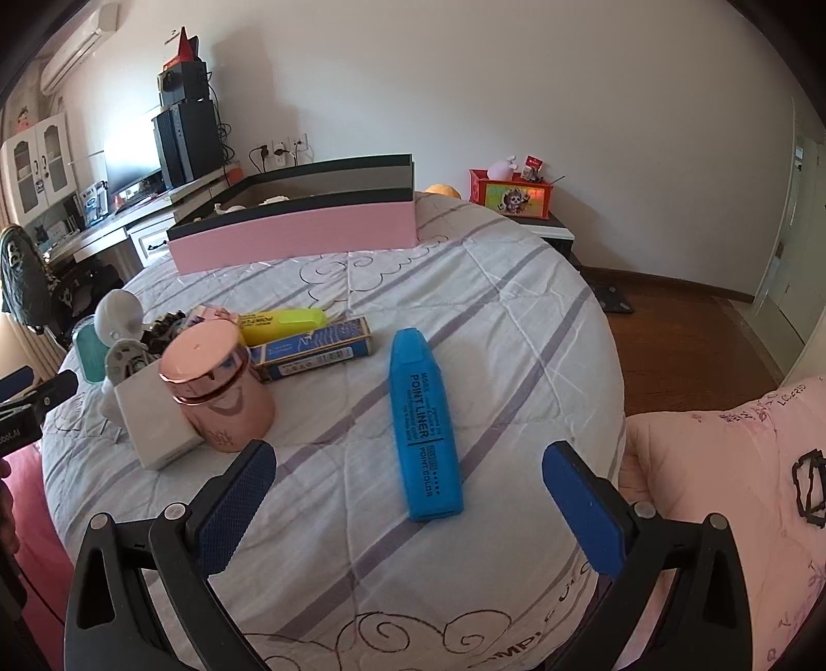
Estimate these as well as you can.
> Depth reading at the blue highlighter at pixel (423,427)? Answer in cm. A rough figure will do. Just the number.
13
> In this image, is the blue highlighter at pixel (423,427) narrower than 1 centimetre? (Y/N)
N
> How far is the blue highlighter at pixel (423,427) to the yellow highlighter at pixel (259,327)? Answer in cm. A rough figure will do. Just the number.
13
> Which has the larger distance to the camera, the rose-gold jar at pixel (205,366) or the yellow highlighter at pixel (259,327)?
yellow highlighter
